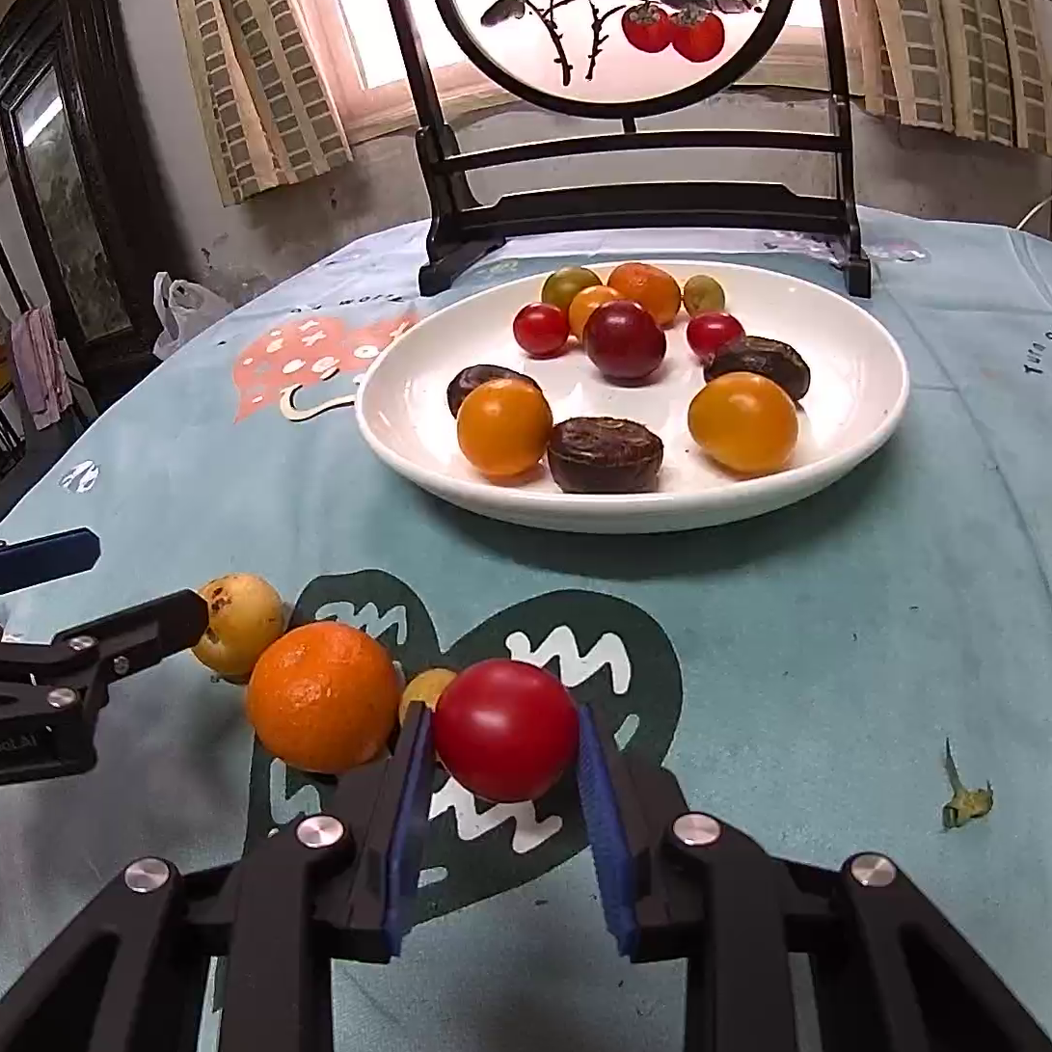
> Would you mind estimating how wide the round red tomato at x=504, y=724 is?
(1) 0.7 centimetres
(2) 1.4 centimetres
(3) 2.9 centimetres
(3)
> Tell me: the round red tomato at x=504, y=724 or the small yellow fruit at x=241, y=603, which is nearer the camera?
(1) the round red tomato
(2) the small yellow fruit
(1)
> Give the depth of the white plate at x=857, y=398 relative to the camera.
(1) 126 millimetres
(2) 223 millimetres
(2)
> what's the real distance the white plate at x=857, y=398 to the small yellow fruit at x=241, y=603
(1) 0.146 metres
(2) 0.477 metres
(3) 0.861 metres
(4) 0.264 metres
(4)
